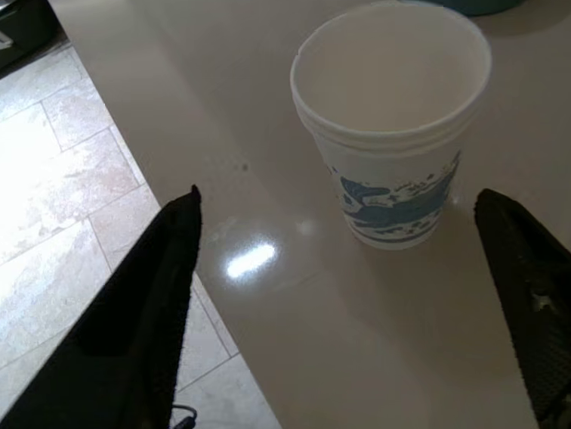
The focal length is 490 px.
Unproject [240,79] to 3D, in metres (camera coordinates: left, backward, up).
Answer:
(0.035, -0.385, 0.104)

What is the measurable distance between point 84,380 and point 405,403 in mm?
183

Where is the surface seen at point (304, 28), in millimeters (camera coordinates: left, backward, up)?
(-15, -406, 151)

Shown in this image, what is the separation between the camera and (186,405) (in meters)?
1.151

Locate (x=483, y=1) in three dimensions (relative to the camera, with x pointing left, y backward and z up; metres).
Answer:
(-0.137, -0.341, 0.147)

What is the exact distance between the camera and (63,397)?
0.236ft

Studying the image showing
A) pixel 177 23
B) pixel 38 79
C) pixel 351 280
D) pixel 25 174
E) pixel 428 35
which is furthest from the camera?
pixel 38 79

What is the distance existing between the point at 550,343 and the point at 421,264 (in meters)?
0.178

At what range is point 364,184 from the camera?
0.696 ft

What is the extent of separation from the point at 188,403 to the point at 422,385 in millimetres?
1046

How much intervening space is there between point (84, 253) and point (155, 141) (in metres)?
1.259

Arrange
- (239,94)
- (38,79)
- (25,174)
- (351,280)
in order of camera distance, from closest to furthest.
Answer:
(351,280), (239,94), (25,174), (38,79)

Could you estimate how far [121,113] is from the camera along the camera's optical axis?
39.1 centimetres

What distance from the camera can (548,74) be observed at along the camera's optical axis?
321 mm

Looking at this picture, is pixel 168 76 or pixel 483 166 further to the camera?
pixel 168 76

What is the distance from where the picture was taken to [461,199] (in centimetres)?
28.1

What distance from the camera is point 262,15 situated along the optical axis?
0.430 m

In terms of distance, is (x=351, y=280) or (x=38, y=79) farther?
(x=38, y=79)

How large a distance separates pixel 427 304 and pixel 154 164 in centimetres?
20.9

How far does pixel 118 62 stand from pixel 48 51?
2.043m

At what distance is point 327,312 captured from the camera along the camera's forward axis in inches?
10.16

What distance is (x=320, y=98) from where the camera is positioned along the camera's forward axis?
21.3 cm

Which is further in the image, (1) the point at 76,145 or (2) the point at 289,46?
(1) the point at 76,145
